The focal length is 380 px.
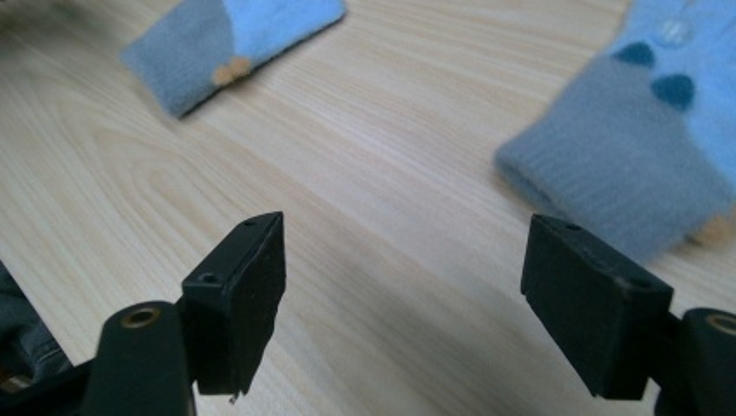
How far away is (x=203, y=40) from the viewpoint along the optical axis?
18.9 cm

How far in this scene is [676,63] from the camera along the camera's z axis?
0.445ft

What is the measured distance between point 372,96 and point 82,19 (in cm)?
22.2

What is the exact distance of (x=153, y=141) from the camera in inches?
7.30

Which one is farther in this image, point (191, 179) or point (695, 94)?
point (191, 179)

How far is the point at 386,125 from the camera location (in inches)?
6.35

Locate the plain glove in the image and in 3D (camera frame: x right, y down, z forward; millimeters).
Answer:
(226, 44), at (-70, -81, 186)

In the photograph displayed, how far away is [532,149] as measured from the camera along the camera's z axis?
0.417 feet

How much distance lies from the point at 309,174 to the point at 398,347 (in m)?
0.078

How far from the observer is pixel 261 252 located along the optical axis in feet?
0.252

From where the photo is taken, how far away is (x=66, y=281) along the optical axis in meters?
0.158

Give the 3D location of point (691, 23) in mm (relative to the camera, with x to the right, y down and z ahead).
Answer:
(126, -72, 146)

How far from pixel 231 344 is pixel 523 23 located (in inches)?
7.02

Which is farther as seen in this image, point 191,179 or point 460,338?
point 191,179

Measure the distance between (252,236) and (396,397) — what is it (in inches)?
2.79

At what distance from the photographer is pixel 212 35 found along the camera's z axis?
19.0 centimetres

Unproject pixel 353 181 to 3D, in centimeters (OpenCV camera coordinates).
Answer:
(-0.6, -1.1, 15.2)

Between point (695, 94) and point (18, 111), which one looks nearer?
point (695, 94)
